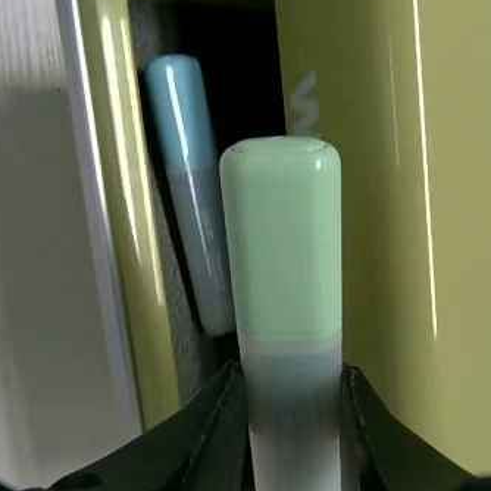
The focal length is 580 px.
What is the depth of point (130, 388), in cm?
19.8
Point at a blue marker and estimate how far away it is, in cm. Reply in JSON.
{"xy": [174, 77], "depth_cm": 22.9}
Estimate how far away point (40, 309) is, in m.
0.30
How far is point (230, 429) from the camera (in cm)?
11.0
